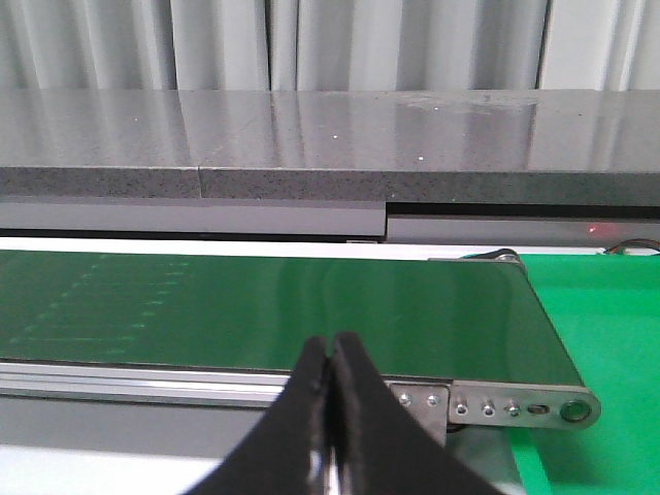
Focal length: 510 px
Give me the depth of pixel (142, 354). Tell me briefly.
Estimated at 32.0 cm.
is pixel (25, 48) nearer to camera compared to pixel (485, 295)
no
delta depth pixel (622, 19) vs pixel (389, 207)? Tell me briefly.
By about 43.3 cm.
